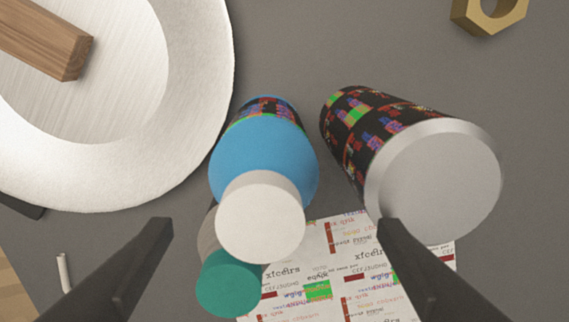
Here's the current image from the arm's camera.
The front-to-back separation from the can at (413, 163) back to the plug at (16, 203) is 5 in.
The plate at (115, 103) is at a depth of 9 in.
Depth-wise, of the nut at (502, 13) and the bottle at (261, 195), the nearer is the bottle.
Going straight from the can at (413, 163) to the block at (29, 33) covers 9 in.
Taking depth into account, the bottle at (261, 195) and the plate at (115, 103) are 7 in apart.
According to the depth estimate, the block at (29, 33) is 8 in from the camera.
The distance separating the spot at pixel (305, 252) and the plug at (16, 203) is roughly 9 in.
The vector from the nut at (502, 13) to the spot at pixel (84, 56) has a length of 11 in.
